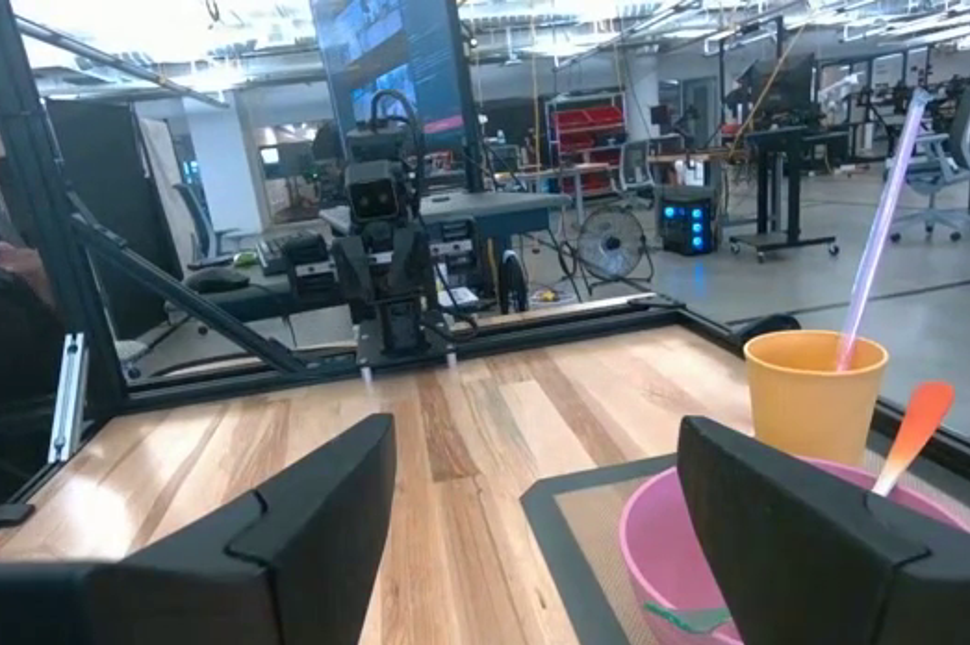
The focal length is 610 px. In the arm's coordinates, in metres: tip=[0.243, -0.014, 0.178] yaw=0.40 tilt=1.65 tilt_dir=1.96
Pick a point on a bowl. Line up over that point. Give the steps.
Bowl: pixel (668, 566)
Going straight down, the gripper lands: below the picture
Offset right in the picture ≈ 0.070 m
Offset up in the picture ≈ 0.170 m
Picture right, in the arm's axes = (cos(yaw), sin(yaw)) = (cos(0.40), sin(0.40)) = (0.921, 0.389)
Picture up, in the arm's axes = (-sin(yaw), cos(yaw)) = (-0.389, 0.921)
Move = offset right × picture right + offset up × picture up = 0.070 × (0.921, 0.389) + 0.170 × (-0.389, 0.921) = (-0.002, 0.184) m
Goal = tip + move = (0.243, -0.014) + (-0.002, 0.184) = (0.241, 0.170) m
Length of the move = √((-0.002)² + 0.184²) = 0.184 m
Lined up before moving (within 0.02 m)? 0.184 ≥ 0.02, so no
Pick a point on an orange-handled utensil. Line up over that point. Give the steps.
Orange-handled utensil: pixel (931, 399)
Going straight down, the gripper lands: below the picture
Offset right in the picture ≈ 0.217 m
Offset up in the picture ≈ 0.195 m
Picture right, in the arm's axes = (cos(yaw), sin(yaw)) = (cos(0.40), sin(0.40)) = (0.921, 0.389)
Picture up, in the arm's axes = (-sin(yaw), cos(yaw)) = (-0.389, 0.921)
Move = offset right × picture right + offset up × picture up = 0.217 × (0.921, 0.389) + 0.195 × (-0.389, 0.921) = (0.124, 0.264) m
Goal = tip + move = (0.243, -0.014) + (0.124, 0.264) = (0.367, 0.250) m
Length of the move = √(0.124² + 0.264²) = 0.292 m
Lined up before moving (within 0.02 m)? 0.292 ≥ 0.02, so no
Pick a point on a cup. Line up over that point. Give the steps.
Cup: pixel (811, 399)
Going straight down, the gripper lands: below the picture
Offset right in the picture ≈ 0.177 m
Offset up in the picture ≈ 0.240 m
Picture right, in the arm's axes = (cos(yaw), sin(yaw)) = (cos(0.40), sin(0.40)) = (0.921, 0.389)
Picture up, in the arm's axes = (-sin(yaw), cos(yaw)) = (-0.389, 0.921)
Move = offset right × picture right + offset up × picture up = 0.177 × (0.921, 0.389) + 0.240 × (-0.389, 0.921) = (0.070, 0.290) m
Goal = tip + move = (0.243, -0.014) + (0.070, 0.290) = (0.313, 0.276) m
Length of the move = √(0.070² + 0.290²) = 0.298 m
Lined up before moving (within 0.02 m)? 0.298 ≥ 0.02, so no
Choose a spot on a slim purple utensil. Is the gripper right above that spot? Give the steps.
Slim purple utensil: pixel (885, 202)
Going straight down, the gripper lands: below the picture
Offset right in the picture ≈ 0.252 m
Offset up in the picture ≈ 0.297 m
Picture right, in the arm's axes = (cos(yaw), sin(yaw)) = (cos(0.40), sin(0.40)) = (0.921, 0.389)
Picture up, in the arm's axes = (-sin(yaw), cos(yaw)) = (-0.389, 0.921)
Move = offset right × picture right + offset up × picture up = 0.252 × (0.921, 0.389) + 0.297 × (-0.389, 0.921) = (0.117, 0.372) m
Goal = tip + move = (0.243, -0.014) + (0.117, 0.372) = (0.360, 0.358) m
Length of the move = √(0.117² + 0.372²) = 0.390 m
Lined up (within 0.02 m)? 0.390 ≥ 0.02, so no
